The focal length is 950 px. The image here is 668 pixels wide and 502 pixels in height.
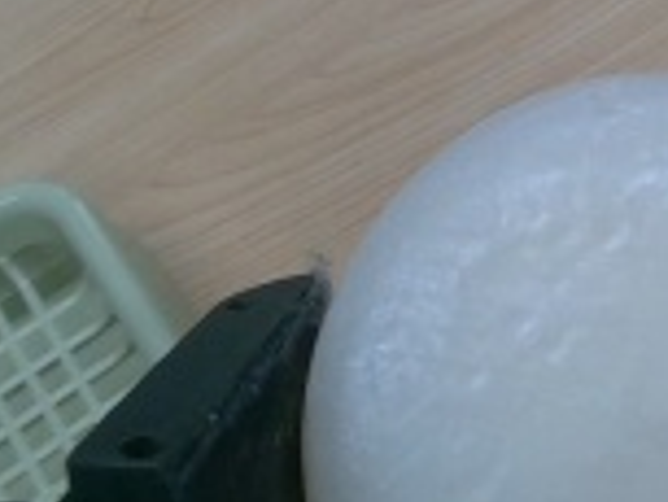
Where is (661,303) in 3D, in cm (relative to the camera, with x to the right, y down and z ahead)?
(2.5, 0.4, 6.9)

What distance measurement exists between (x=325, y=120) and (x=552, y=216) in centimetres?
19.3

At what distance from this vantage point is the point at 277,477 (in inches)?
3.28

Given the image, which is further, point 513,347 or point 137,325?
point 137,325

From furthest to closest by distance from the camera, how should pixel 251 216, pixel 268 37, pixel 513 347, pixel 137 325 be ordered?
pixel 268 37 → pixel 251 216 → pixel 137 325 → pixel 513 347

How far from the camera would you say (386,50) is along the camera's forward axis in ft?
0.883

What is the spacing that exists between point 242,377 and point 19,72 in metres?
0.240

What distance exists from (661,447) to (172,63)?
0.239m

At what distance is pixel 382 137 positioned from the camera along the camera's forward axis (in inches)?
10.12

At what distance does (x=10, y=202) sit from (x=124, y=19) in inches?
3.24

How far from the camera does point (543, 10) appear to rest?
0.856 ft

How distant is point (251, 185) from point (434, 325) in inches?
7.43

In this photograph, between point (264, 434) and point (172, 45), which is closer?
point (264, 434)

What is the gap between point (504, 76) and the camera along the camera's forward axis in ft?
0.837

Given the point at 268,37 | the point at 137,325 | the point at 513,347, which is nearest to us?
the point at 513,347

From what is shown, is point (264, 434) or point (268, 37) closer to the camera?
point (264, 434)

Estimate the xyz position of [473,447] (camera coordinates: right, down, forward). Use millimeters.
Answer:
(11, 15, 72)

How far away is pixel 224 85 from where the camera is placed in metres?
0.278

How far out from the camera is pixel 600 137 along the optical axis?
3.08 inches

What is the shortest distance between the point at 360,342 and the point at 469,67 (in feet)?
0.627

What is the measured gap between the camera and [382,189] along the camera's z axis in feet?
0.821

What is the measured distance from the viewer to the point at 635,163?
7.5cm

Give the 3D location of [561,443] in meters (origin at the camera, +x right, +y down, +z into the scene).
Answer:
(0.017, 0.014, 0.069)
